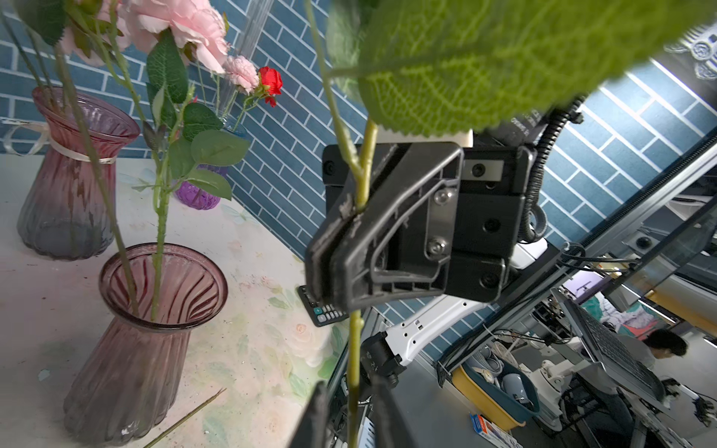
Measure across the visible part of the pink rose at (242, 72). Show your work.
True span ≈ 6.3 cm
Edges: (232, 82), (252, 63)
Span in the image = √((252 − 232)² + (82 − 63)²) = 28 px
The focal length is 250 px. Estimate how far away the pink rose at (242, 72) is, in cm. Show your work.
Distance = focal length × true span ÷ span in the image = 250 × 6.3 ÷ 28 = 56.2 cm
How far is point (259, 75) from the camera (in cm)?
64.4
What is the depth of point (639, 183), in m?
0.564
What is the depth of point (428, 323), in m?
0.464
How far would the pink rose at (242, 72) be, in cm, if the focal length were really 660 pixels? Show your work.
Distance = focal length × true span ÷ span in the image = 660 × 6.3 ÷ 28 = 148.5 cm
